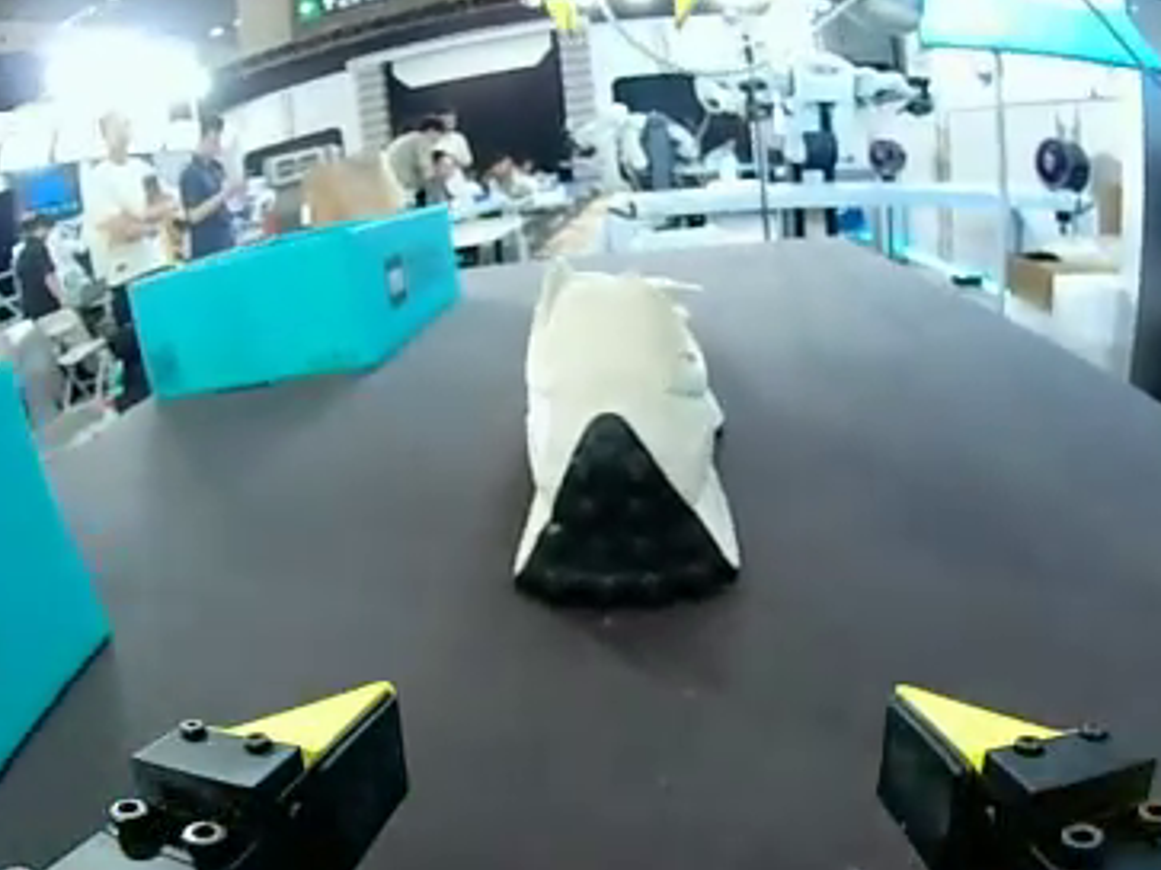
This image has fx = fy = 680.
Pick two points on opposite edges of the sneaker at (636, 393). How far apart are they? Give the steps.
Real span: about 12.3 cm
Endpoints: (624, 601), (644, 275)
Apparent span = sqrt((644 - 624)^2 + (601 - 275)^2) = 327 px
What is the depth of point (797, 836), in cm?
15.7
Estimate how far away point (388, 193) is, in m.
2.098
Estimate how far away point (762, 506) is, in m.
0.326
